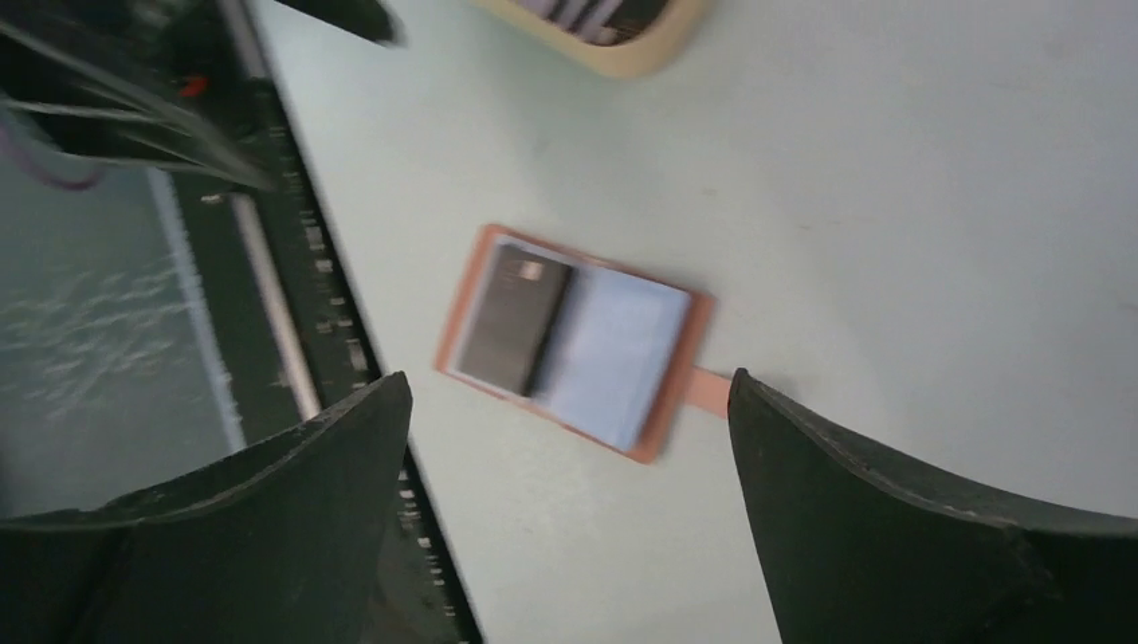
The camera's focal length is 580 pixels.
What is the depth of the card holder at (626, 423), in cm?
34.8
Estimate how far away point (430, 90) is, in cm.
40.9
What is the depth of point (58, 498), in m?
0.491
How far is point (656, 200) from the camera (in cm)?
34.9
